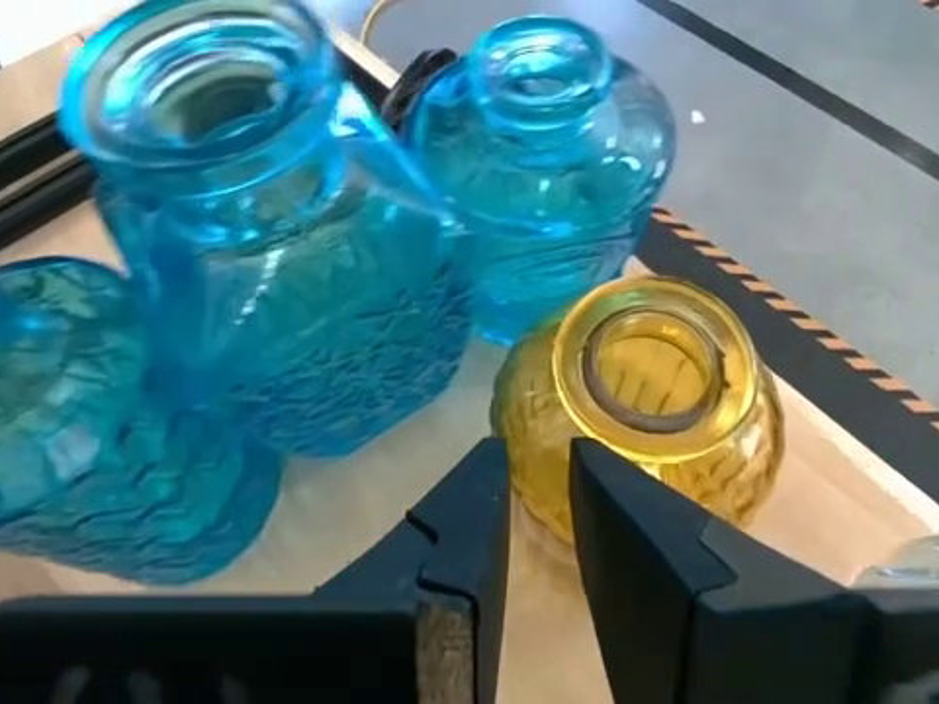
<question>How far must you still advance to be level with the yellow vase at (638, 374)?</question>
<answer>29 millimeters.</answer>
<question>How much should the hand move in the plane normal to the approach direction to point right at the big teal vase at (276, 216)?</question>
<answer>Left by 49 millimeters; up by 38 millimeters.</answer>
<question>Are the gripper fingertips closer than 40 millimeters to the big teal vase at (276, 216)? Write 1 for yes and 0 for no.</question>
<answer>0</answer>
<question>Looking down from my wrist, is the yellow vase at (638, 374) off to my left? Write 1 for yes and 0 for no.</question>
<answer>0</answer>
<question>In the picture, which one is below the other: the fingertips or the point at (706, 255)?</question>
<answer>The fingertips.</answer>
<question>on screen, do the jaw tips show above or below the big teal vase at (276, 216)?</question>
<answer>Below.</answer>
